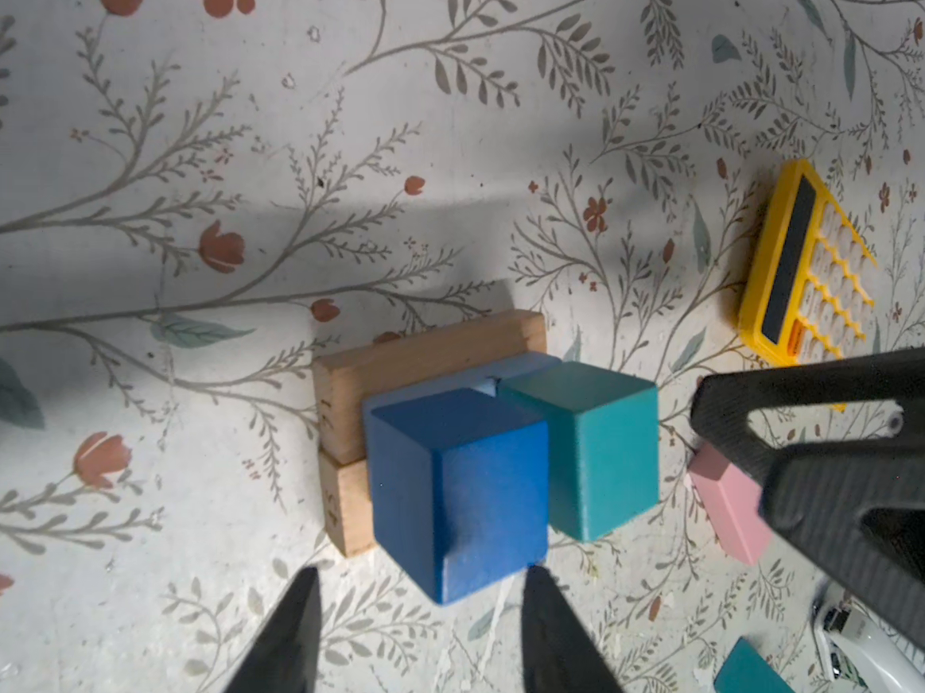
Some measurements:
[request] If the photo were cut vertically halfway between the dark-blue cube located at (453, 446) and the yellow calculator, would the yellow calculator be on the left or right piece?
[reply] right
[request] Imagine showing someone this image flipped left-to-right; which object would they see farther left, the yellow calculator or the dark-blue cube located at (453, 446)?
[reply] the yellow calculator
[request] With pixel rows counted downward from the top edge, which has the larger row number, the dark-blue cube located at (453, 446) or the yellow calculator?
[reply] the dark-blue cube
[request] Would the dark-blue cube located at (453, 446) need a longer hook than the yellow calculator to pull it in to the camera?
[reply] no
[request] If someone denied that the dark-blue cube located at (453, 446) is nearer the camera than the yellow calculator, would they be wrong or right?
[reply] wrong
